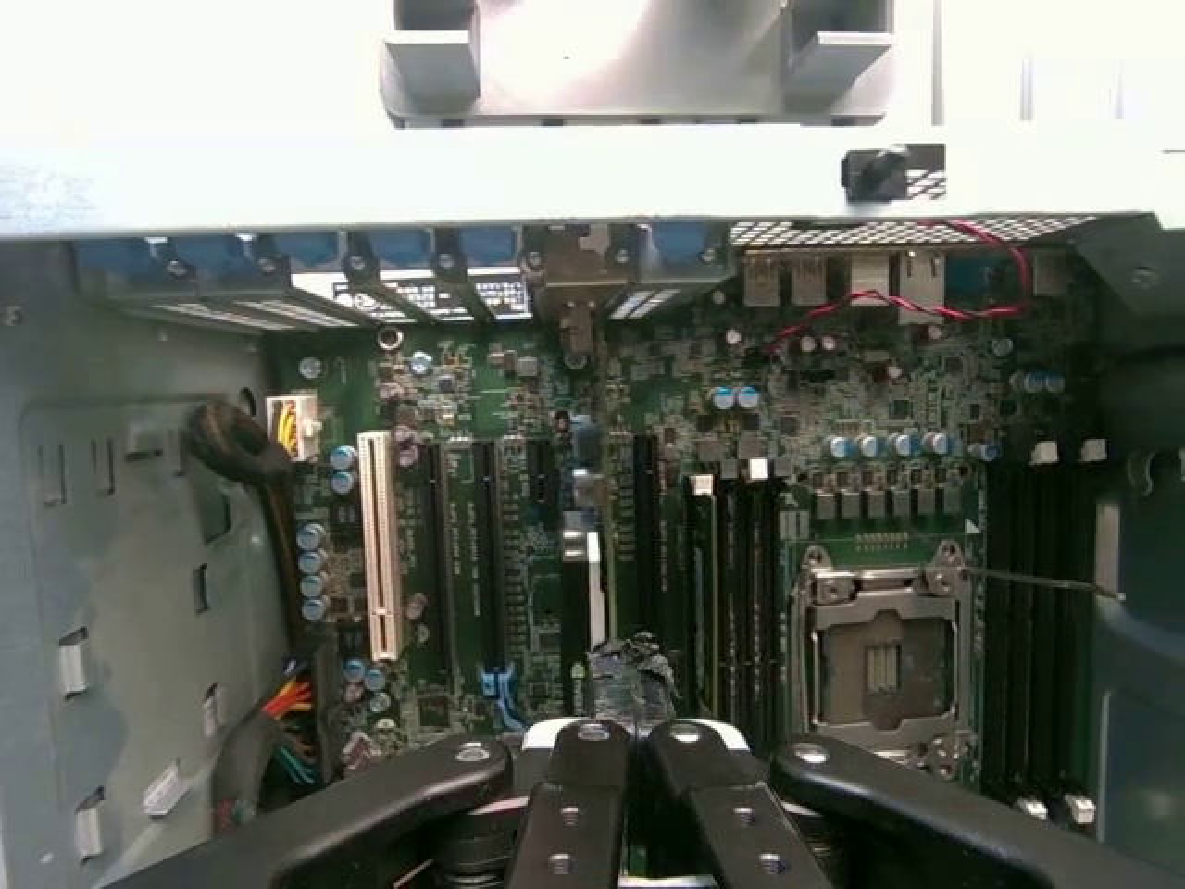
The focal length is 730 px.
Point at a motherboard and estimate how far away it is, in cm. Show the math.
Location: (737, 489)
Edges: (297, 507), (991, 519)
Size in the image = √((991 − 297)² + (519 − 507)²) = 694 px
Physical size ≈ 27.4 cm
Depth = focal length × physical size / size in the image = 730 × 27.4 / 694 = 28.8 cm
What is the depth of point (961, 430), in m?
0.290
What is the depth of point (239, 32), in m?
0.274
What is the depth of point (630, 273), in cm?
17.2
